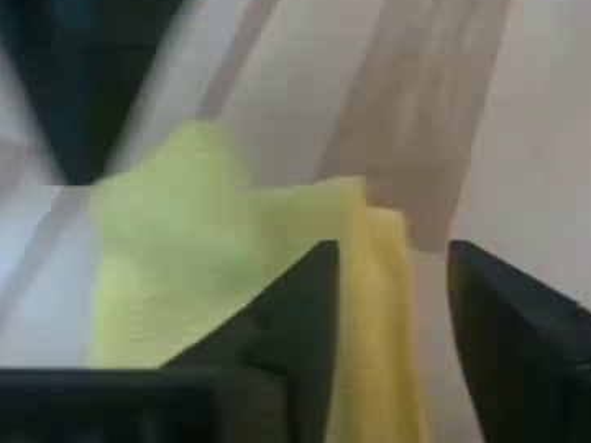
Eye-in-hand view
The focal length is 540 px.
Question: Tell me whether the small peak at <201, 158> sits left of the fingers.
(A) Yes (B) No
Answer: (A) Yes

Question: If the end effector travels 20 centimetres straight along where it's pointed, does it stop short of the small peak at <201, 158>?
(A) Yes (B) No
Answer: (B) No

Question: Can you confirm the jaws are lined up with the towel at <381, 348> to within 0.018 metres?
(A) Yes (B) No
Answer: (B) No

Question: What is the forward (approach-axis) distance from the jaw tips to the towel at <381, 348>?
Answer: 1.8 centimetres

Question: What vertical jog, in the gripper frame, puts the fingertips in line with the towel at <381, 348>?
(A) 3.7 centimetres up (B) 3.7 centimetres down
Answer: (B) 3.7 centimetres down

